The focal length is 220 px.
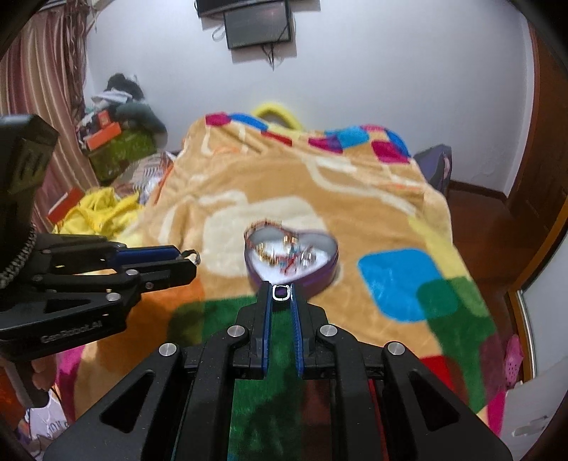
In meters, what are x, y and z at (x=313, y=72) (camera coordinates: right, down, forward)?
(0.223, -0.983, 1.046)

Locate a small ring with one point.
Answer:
(282,292)

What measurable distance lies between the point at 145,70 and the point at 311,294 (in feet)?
6.362

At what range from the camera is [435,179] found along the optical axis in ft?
3.358

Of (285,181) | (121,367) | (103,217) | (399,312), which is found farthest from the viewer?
(103,217)

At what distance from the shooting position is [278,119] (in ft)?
4.244

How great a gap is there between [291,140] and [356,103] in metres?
0.804

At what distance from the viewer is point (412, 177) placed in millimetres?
505

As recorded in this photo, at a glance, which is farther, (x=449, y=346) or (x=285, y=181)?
(x=285, y=181)

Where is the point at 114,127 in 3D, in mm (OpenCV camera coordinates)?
(-1136, -756, 1085)

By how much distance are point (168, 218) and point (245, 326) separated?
0.298 meters

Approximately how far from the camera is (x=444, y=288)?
19.3 cm

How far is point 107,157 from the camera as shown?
3.956ft

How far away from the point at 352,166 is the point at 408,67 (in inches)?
40.72

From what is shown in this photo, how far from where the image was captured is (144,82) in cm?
119.2

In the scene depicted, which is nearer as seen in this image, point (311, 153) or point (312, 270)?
point (312, 270)

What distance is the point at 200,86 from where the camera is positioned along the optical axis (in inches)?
47.73

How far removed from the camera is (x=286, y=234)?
0.257 metres

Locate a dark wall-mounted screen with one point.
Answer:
(261, 26)
